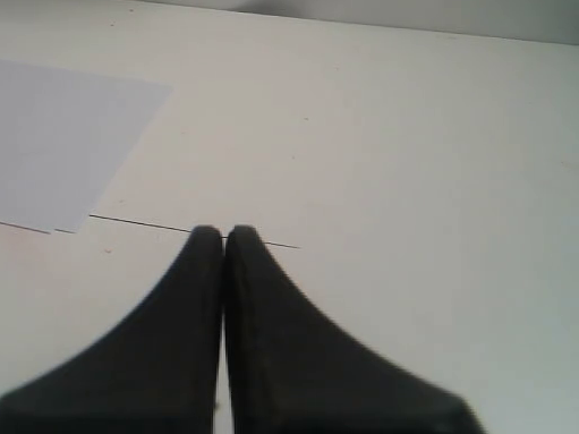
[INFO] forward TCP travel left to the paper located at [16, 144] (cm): 32.7
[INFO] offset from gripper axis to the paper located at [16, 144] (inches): 6.3 left / 3.5 down
